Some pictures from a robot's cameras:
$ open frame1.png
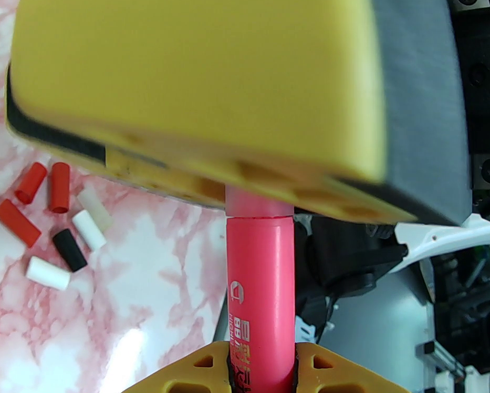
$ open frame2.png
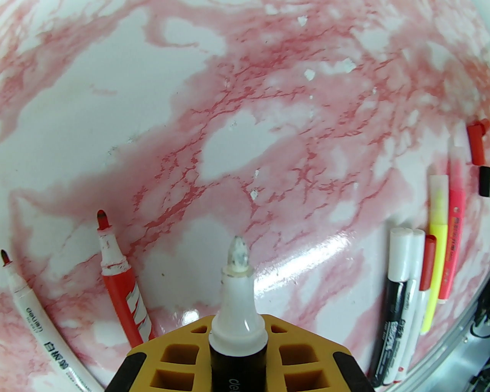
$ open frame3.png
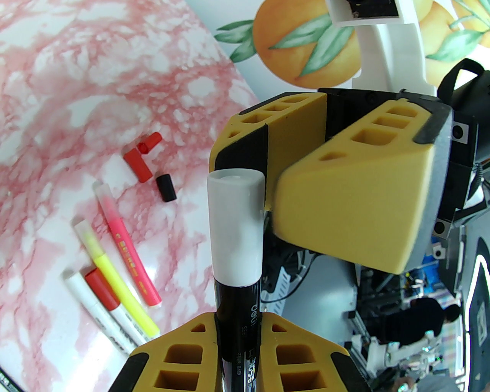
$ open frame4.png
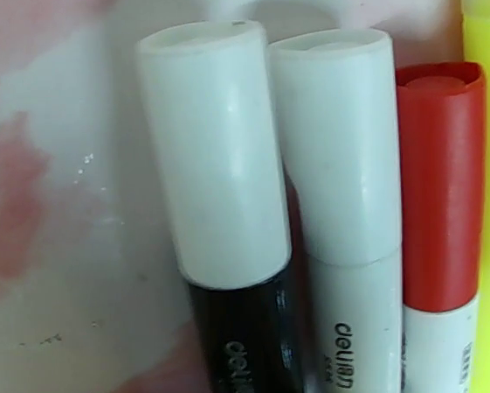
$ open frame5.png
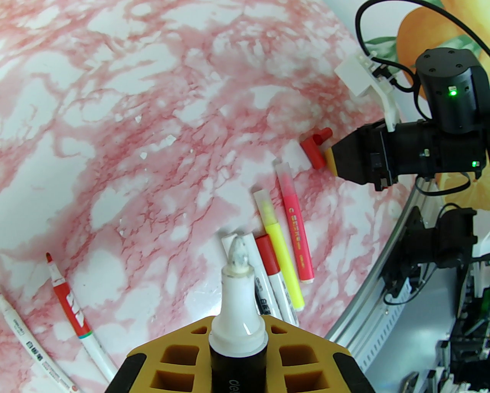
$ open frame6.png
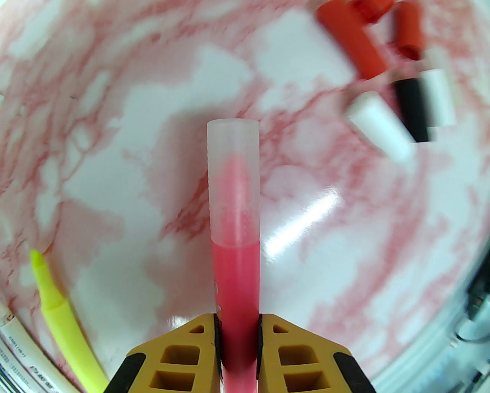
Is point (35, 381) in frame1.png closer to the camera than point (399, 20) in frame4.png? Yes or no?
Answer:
No
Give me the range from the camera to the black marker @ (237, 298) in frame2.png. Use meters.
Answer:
Approximately 0.055 m
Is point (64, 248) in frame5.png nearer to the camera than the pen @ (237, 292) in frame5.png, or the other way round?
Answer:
The pen @ (237, 292) in frame5.png
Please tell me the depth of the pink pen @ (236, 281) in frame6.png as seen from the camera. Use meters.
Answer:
Approximately 0.075 m
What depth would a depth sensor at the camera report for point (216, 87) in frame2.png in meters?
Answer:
Approximately 0.112 m
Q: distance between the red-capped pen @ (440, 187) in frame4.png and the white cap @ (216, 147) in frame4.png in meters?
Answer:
Approximately 0.037 m
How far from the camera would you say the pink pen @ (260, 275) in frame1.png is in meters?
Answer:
Approximately 0.069 m
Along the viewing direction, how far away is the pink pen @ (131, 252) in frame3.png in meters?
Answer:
Approximately 0.227 m
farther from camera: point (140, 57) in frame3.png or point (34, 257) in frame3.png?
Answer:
Point (140, 57) in frame3.png
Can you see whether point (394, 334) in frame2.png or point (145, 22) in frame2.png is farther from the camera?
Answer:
Point (394, 334) in frame2.png
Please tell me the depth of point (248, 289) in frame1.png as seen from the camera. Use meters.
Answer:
Approximately 0.069 m
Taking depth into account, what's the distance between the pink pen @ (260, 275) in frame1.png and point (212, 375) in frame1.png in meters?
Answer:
Approximately 0.028 m
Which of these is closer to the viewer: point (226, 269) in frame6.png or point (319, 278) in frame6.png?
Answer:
Point (226, 269) in frame6.png
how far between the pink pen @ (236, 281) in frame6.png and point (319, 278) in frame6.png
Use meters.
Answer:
Approximately 0.052 m
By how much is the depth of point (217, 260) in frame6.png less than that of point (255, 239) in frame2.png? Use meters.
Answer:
0.044 m
